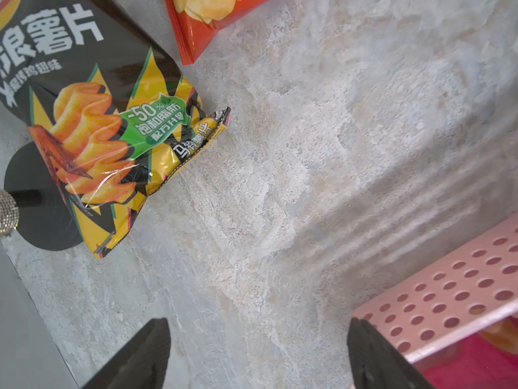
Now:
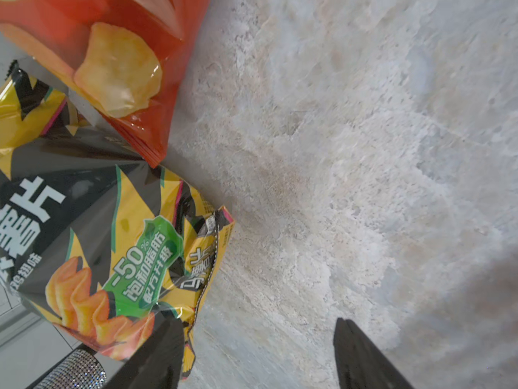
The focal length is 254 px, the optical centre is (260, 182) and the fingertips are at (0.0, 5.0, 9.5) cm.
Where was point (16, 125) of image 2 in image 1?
out of view
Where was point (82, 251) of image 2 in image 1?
[105, 83]
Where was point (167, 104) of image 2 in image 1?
[215, 33]
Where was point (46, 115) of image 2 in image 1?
out of view
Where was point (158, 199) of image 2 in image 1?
[175, 88]
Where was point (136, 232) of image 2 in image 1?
[151, 97]
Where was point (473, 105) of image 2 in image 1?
[367, 115]
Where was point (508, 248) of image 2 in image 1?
[360, 189]
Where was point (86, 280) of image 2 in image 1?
[106, 102]
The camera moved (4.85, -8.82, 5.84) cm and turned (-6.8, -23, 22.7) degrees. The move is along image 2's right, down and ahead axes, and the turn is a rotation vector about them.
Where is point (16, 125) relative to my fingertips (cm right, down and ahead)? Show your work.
Match in image 1: out of view, so can't triangulate
Depth ≈ 15.0 cm
Right of the camera ≈ -14.5 cm
Down from the camera ≈ -3.2 cm
Offset = (right, down, depth) − fingertips = (-14.5, -3.2, 15.0) − (0.0, 5.0, 9.5) = (-14.5, -8.2, 5.5) cm
Between the fingers? no
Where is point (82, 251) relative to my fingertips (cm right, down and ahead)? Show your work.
Match in image 1: (105, 83)
Lens distortion: small
Without the rotation = (105, 83) rotated by (6.8, 23, -22.7) degrees = (190, 108)
Parallax in y = 108 − 251 = -143 px
Pixels from centre = 108 − 182 = -74 px
Depth = (focal length × move down − pixels from centre × move ahead) ÷ parallax = (254 × (-8.82) − (-74) × 5.84) ÷ (-143) = (-2240.28 − (-432.16)) ÷ (-143) = -1808.12 ÷ (-143) = 12.6 cm
Right of the camera ≈ -8.8 cm
Down from the camera ≈ 3.2 cm
Offset = (right, down, depth) − fingertips = (-8.8, 3.2, 12.6) − (0.0, 5.0, 9.5) = (-8.8, -1.8, 3.1) cm
Between the fingers? no
